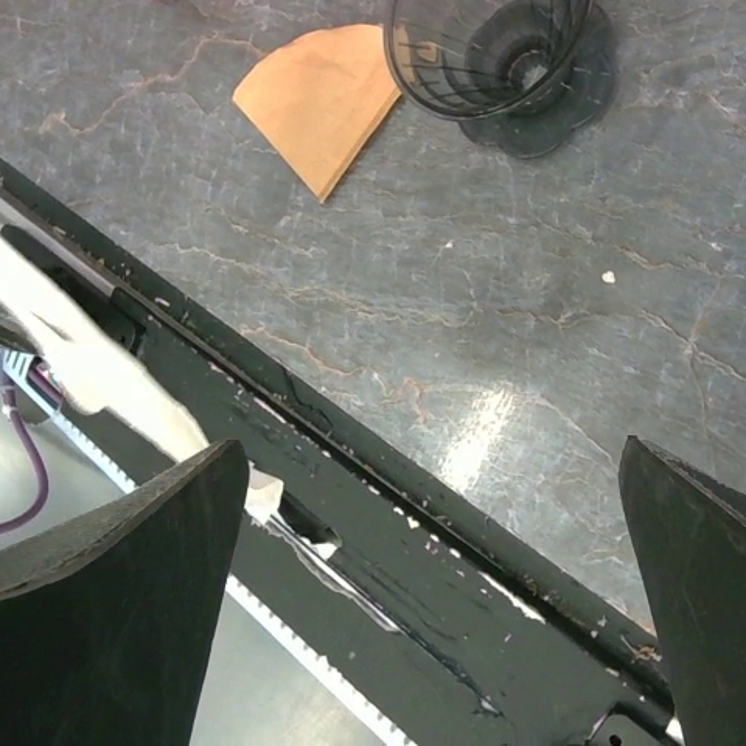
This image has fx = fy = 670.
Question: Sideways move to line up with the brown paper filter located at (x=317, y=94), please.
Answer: Just about 7.6 centimetres to the left.

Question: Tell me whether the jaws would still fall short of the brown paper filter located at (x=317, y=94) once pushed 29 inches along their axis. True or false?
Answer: false

